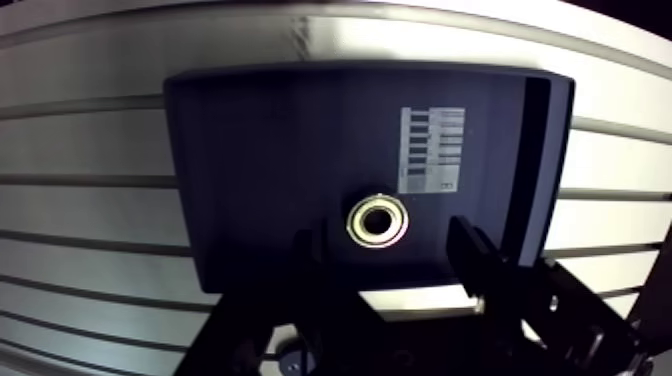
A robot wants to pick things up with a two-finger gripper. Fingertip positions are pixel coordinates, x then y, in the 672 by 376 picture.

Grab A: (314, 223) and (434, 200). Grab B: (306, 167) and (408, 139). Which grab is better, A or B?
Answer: A

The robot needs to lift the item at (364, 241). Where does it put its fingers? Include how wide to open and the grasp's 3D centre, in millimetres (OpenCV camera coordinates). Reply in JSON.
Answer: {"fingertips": [[328, 229], [422, 201]], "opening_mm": 57, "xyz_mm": [31, 14, 219]}

